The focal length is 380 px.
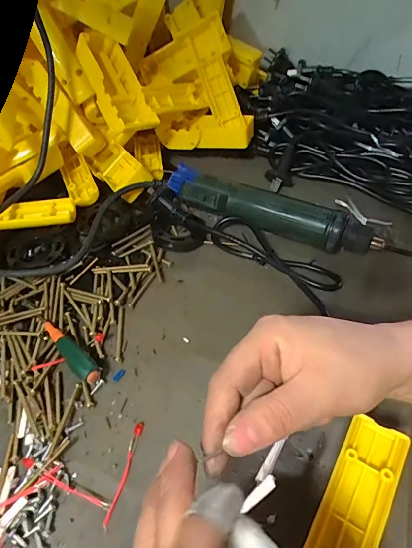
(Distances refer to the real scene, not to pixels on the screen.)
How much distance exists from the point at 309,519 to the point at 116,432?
14.4cm

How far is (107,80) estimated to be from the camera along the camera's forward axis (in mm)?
421

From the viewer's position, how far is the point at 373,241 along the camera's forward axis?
36.1cm

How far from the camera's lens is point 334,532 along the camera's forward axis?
215mm

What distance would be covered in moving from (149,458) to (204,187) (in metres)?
0.269

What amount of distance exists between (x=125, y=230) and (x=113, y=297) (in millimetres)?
100

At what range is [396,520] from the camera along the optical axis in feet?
0.781

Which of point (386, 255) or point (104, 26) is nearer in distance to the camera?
point (386, 255)

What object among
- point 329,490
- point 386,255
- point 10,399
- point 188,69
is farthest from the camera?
point 188,69

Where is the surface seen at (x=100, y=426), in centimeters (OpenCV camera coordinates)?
(-7.9, 11.5, 28.3)

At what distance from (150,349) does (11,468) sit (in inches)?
5.06

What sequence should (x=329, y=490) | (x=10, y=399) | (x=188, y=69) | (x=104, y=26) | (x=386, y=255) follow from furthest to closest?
1. (x=188, y=69)
2. (x=104, y=26)
3. (x=386, y=255)
4. (x=10, y=399)
5. (x=329, y=490)

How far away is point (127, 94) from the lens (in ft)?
1.395

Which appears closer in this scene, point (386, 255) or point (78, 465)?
point (78, 465)

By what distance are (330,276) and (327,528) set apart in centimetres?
21.0

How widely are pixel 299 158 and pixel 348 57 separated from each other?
0.811 ft

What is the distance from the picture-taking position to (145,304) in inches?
13.99

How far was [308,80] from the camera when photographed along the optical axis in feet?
1.578

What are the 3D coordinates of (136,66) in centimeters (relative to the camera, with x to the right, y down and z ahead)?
(-8.9, -26.6, 48.2)

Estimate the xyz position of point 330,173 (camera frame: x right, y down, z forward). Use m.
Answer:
(0.151, -0.122, 0.457)

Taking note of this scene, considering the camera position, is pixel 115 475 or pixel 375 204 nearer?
pixel 115 475

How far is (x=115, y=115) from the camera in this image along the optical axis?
39.3 centimetres

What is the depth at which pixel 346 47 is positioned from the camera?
22.04 inches
